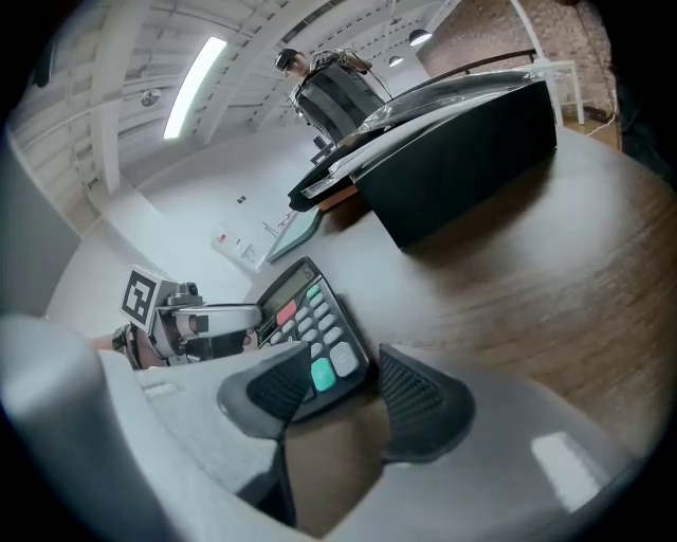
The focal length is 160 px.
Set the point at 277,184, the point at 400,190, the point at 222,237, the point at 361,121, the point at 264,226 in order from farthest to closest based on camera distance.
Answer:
1. the point at 277,184
2. the point at 264,226
3. the point at 222,237
4. the point at 361,121
5. the point at 400,190

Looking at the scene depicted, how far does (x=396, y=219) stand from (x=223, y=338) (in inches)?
8.89

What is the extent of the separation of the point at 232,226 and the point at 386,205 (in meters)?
2.995

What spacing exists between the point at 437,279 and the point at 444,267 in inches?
0.50

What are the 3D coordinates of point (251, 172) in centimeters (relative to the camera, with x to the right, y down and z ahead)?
(-195.0, -202.4, 284.3)

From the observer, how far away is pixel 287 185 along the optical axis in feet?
11.889

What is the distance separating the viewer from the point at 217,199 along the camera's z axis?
2.194 m

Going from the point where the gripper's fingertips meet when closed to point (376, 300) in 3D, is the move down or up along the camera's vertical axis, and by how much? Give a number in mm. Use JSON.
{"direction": "up", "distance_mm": 22}

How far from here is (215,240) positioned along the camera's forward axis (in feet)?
6.772

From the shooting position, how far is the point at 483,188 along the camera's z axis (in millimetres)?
113

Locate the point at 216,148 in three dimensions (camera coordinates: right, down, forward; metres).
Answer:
(-2.491, -2.331, 2.223)

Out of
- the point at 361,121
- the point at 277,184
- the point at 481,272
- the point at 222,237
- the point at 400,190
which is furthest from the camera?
the point at 277,184

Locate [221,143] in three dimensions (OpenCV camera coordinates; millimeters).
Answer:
(-2489, -2540, 2319)

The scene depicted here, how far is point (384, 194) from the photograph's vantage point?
0.130 meters

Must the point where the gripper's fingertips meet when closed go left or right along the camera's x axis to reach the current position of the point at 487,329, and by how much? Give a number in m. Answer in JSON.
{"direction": "right", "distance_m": 0.092}

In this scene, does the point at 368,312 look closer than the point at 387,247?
Yes

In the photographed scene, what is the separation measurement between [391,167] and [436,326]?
12.6 cm

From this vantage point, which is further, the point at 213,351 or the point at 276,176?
the point at 276,176

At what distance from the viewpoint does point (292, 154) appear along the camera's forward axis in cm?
405.6

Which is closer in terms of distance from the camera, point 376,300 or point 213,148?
point 376,300

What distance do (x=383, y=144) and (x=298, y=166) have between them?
5.115 m

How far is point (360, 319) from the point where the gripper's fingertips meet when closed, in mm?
44

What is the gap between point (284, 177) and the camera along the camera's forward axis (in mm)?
3595

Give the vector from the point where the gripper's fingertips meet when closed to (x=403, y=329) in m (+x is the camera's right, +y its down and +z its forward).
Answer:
(0.052, -0.006, 0.005)

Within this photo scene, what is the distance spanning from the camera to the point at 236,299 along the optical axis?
6.519ft

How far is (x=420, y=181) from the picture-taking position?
120 mm

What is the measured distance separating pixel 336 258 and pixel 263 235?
3.029m
